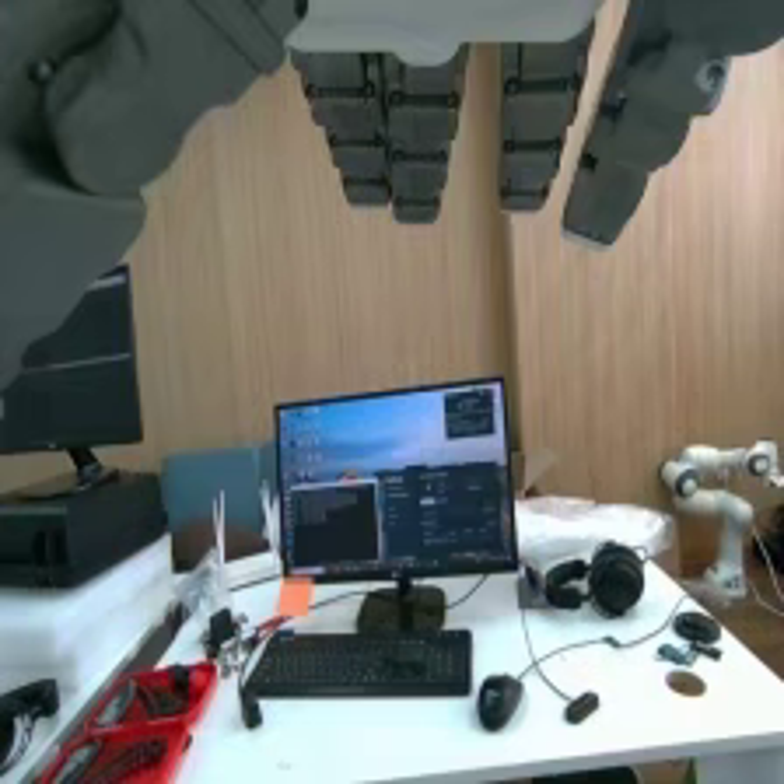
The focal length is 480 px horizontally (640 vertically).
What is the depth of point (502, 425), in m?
1.04
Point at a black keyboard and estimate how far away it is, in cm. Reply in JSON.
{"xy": [358, 663], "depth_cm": 93.9}
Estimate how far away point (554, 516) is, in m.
1.12
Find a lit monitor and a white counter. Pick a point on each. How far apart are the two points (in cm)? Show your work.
Lit monitor: pixel (393, 481), depth ≈ 107.8 cm
White counter: pixel (404, 743), depth ≈ 76.3 cm
Offset in the image plane ≈ 27.4 cm
Depth offset = 107.8 - 76.3 = 31.5 cm
Distance = √(offset in the image plane² + depth offset²) = √(27.4² + 31.5²) = 41.7 cm
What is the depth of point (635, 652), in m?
0.89
